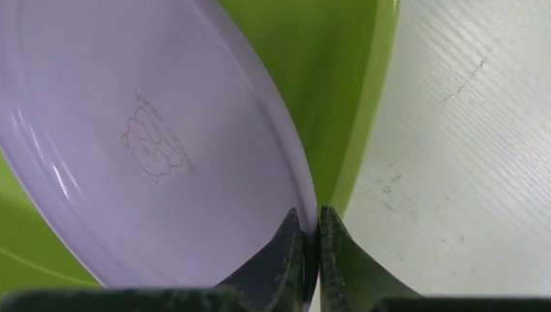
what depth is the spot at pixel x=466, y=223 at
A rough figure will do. roughly 24 centimetres
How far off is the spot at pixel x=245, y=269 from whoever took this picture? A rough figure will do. roughly 9 centimetres
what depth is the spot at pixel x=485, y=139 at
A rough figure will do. roughly 22 centimetres
